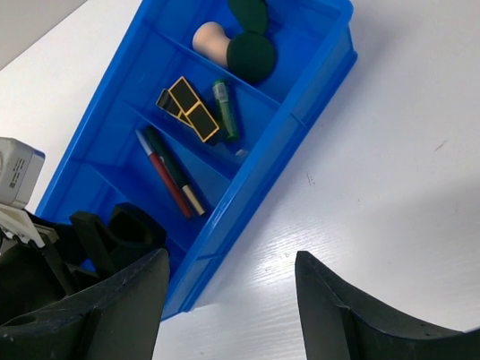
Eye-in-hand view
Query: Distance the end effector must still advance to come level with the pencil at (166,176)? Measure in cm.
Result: Around 21.3 cm forward.
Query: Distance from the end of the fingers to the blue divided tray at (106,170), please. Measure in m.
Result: The blue divided tray at (106,170) is 0.308 m away.
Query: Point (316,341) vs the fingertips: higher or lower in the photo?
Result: In the photo, point (316,341) appears lower than the fingertips.
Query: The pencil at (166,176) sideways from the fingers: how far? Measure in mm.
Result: About 86 mm left.
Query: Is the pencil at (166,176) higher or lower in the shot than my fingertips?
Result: The pencil at (166,176) is higher in the shot.
